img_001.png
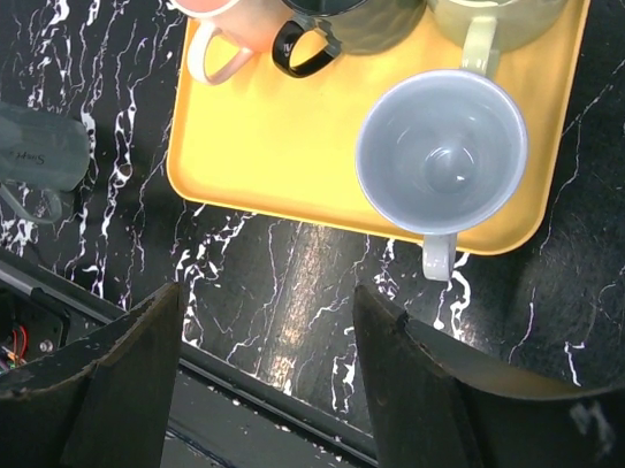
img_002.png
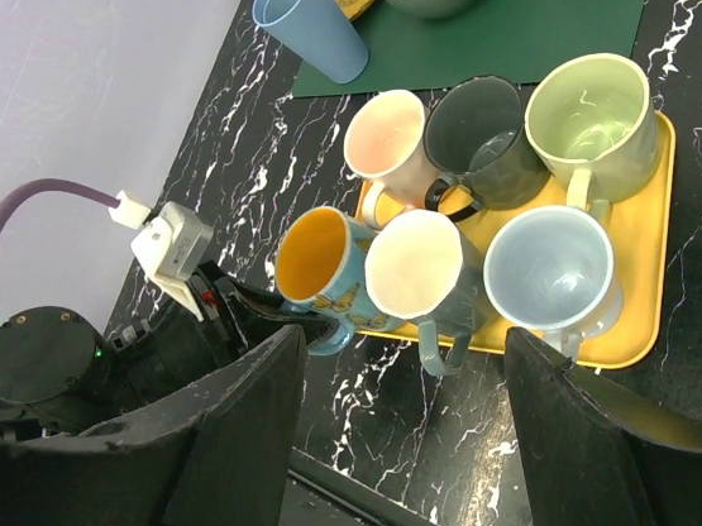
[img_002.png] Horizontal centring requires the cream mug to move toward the left.
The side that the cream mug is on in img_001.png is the right.
